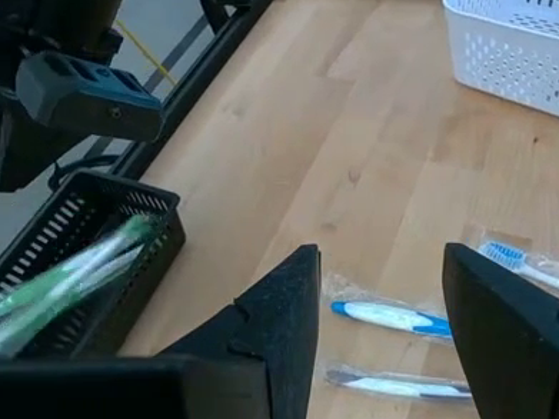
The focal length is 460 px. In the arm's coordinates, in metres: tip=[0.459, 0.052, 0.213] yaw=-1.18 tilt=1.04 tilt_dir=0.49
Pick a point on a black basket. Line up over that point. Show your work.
Black basket: at (90, 253)
Going straight down, the gripper lands: below the picture
Gap right in the picture ≈ -0.234 m
Gap up in the picture ≈ 0.128 m
Picture right, in the arm's axes = (cos(yaw), sin(yaw)) = (cos(-1.18), sin(-1.18)) = (0.381, -0.925)
Picture up, in the arm's axes = (-sin(yaw), cos(yaw)) = (0.925, 0.381)
Move = gap right × picture right + gap up × picture up = -0.234 × (0.381, -0.925) + 0.128 × (0.925, 0.381) = (0.029, 0.265) m
Goal = tip + move = (0.459, 0.052) + (0.029, 0.265) = (0.488, 0.317) m
Length of the move = √(0.029² + 0.265²) = 0.267 m
Lined up to begin with (within 0.02 m)? 0.267 ≥ 0.02, so no
